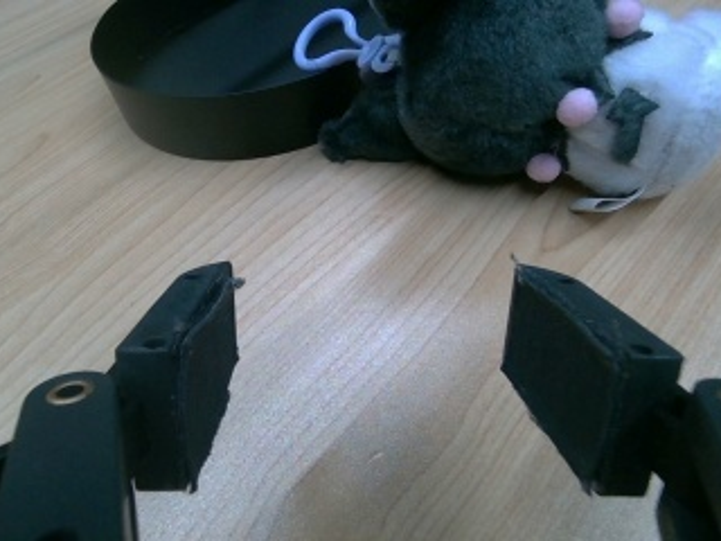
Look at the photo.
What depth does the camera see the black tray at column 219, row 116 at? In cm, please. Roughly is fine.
19 centimeters.
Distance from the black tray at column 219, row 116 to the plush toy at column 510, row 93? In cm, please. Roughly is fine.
11 centimeters.
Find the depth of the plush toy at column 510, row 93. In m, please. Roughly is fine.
0.14 meters.
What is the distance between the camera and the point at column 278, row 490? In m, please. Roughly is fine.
0.12 meters.
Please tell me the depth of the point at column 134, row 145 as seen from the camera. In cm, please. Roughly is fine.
22 centimeters.
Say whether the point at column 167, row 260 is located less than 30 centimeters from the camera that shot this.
Yes.
